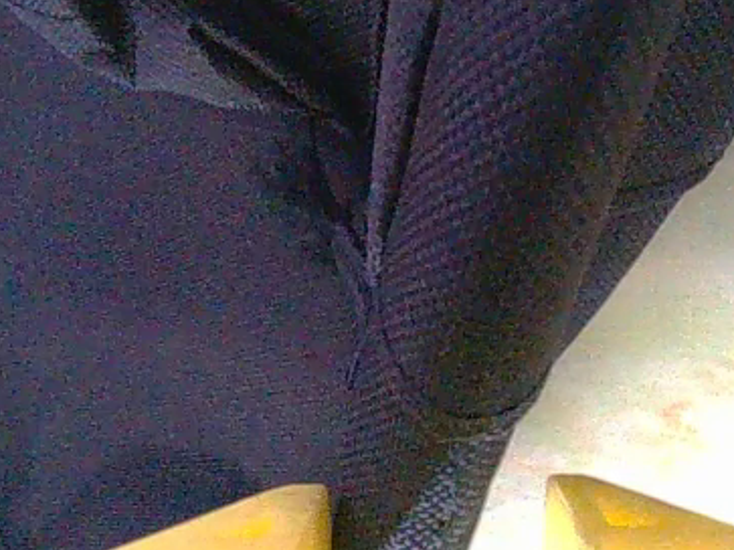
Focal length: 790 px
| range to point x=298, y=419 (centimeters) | 15.8 |
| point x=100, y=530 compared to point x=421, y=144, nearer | point x=421, y=144 |
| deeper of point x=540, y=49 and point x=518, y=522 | point x=518, y=522 |
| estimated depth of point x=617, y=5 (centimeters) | 6.3 |
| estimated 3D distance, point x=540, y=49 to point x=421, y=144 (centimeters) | 1.7 |
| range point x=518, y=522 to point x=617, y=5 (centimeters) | 11.9 |
